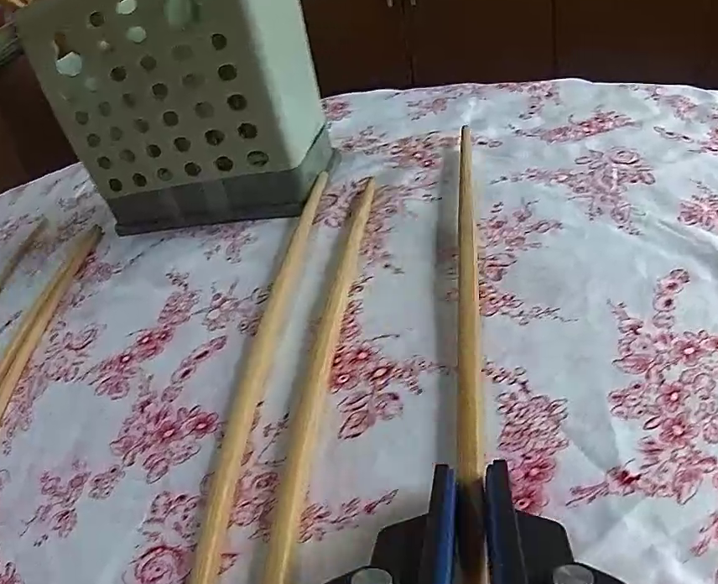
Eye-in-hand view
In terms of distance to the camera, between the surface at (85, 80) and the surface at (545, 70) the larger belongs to the surface at (545, 70).
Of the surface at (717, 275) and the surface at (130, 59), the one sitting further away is the surface at (130, 59).
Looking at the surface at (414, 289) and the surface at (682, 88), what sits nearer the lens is the surface at (414, 289).
